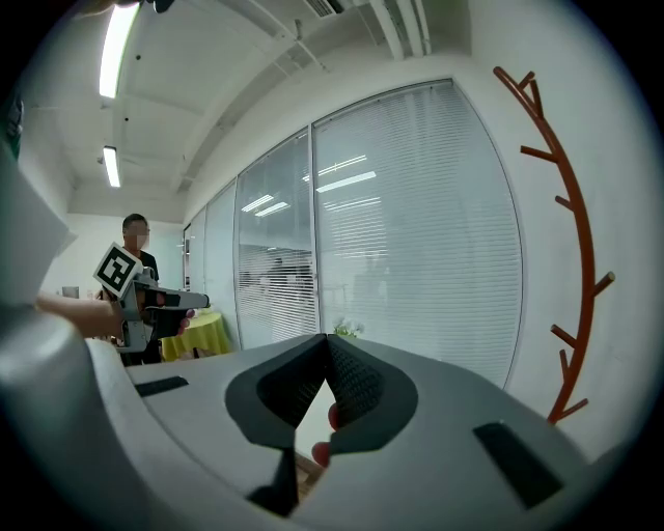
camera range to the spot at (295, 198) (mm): 1093
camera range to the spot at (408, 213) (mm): 717
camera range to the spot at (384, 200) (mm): 780
